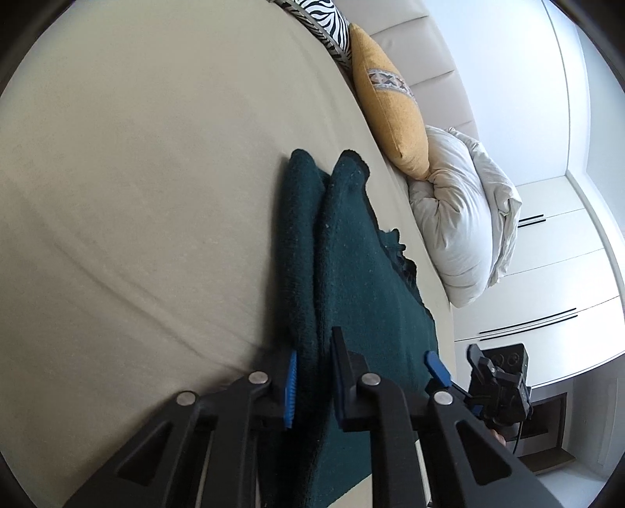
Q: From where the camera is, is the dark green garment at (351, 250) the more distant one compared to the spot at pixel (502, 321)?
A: No.
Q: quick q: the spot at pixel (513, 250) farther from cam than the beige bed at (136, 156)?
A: Yes.
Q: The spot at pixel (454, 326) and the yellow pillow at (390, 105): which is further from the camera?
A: The spot at pixel (454, 326).
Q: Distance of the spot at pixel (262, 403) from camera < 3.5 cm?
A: No.
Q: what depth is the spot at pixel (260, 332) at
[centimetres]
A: 11 cm.
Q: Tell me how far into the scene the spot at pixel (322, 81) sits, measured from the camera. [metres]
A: 0.27 m.
